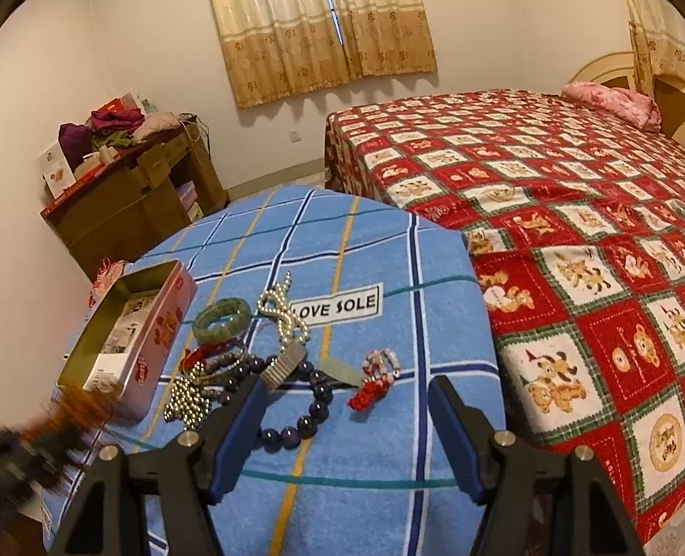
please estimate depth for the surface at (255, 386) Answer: About 9.5 centimeters.
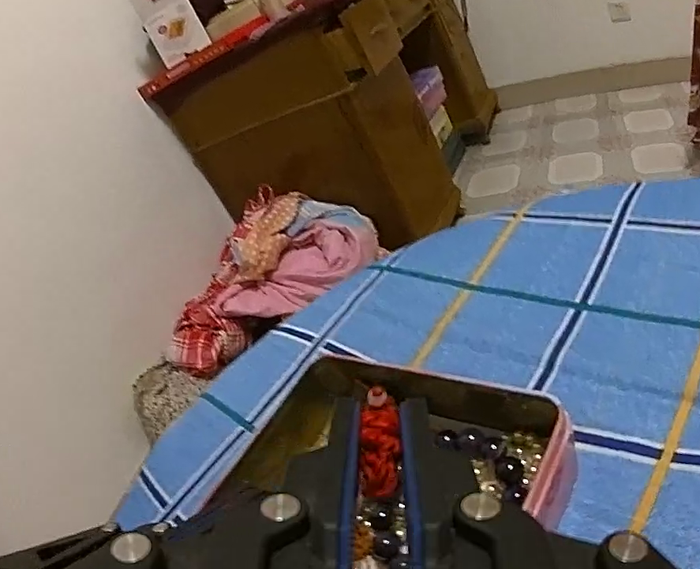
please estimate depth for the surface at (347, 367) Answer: About 26.3 centimeters.
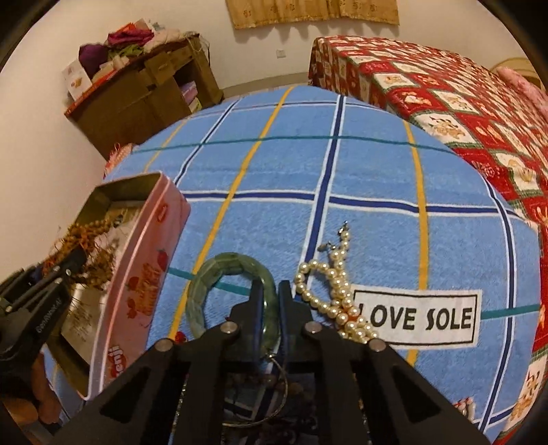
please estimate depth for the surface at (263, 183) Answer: About 17.6 centimeters.
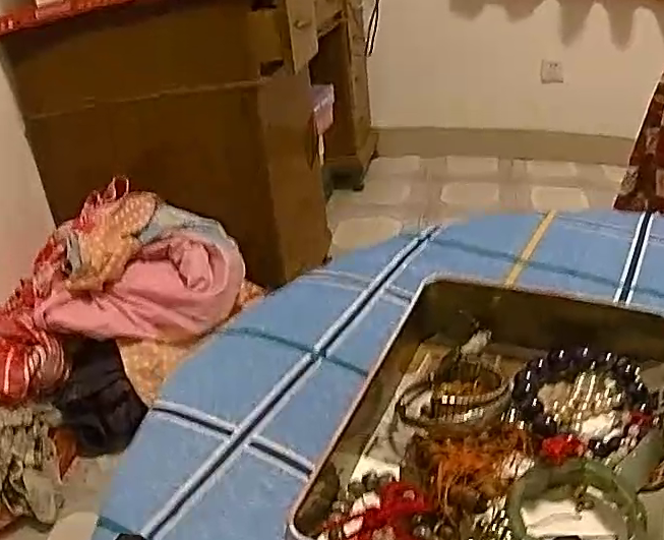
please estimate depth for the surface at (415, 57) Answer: About 221.8 centimeters.
